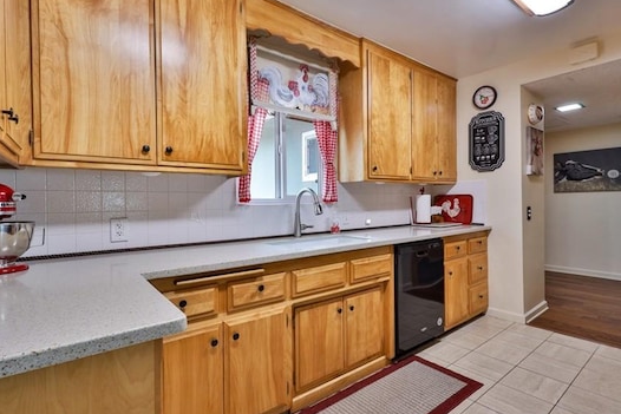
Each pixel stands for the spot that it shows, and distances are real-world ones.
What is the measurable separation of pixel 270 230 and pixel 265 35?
1.31 metres

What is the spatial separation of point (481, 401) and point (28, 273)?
7.42 ft

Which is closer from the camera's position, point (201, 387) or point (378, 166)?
point (201, 387)

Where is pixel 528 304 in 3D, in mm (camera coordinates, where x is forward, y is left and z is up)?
(2974, -2004, -898)

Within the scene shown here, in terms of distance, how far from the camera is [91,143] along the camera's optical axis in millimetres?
1449

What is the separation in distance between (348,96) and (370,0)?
74 centimetres

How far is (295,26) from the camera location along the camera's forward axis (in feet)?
6.93

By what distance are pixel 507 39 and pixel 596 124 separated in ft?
9.91

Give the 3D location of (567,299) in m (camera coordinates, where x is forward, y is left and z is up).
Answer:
(3.56, -2.84, -1.01)

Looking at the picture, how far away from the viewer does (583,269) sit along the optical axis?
456 cm

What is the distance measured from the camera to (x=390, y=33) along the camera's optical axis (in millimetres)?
2401

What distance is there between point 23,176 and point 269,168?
138cm

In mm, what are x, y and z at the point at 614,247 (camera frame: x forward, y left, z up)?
(4276, -4053, -533)

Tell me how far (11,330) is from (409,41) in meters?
2.76

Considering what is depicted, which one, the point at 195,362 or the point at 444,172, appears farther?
the point at 444,172

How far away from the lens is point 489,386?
6.45 ft

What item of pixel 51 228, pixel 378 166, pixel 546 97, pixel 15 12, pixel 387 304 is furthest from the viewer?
pixel 546 97

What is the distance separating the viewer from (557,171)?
474 centimetres

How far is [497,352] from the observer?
239cm

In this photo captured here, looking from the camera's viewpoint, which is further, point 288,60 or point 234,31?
point 288,60

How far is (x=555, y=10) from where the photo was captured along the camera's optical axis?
1.96m

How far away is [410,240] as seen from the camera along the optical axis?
2279 millimetres

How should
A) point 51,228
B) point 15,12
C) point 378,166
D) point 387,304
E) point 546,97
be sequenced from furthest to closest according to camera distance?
point 546,97 → point 378,166 → point 387,304 → point 51,228 → point 15,12
